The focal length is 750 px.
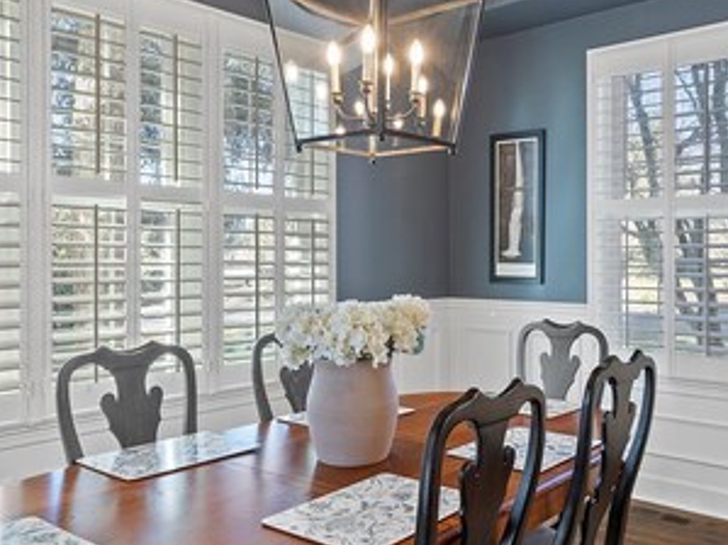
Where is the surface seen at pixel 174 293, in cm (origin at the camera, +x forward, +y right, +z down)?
(361, -86, 9)

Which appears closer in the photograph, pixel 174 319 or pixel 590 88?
pixel 174 319

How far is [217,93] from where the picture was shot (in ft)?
12.4

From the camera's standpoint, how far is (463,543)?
1.54m

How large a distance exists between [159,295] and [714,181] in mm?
2832

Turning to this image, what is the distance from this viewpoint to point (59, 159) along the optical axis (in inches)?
127

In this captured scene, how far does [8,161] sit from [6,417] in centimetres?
99

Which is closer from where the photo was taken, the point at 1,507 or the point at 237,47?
the point at 1,507

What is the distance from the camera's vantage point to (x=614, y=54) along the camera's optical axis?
4.17m

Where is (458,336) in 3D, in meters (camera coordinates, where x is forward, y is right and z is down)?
(5.07, 0.66, 0.43)

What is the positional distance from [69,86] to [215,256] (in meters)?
1.01

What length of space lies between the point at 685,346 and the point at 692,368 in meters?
0.12

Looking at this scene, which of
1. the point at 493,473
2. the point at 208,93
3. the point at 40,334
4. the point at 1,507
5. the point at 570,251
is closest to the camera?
the point at 493,473

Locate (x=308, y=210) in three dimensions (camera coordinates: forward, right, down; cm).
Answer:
(422, -29, -35)

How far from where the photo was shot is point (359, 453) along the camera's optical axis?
6.97ft

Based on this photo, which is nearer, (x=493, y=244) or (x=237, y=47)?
(x=237, y=47)

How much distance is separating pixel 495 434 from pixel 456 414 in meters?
0.15

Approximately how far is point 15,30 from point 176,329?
55.5 inches

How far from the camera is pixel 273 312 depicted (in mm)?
4047

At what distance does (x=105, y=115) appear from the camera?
3.37 metres

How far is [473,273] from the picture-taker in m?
5.00

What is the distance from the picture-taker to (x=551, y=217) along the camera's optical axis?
14.9ft

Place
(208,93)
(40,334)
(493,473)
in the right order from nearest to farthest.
(493,473)
(40,334)
(208,93)
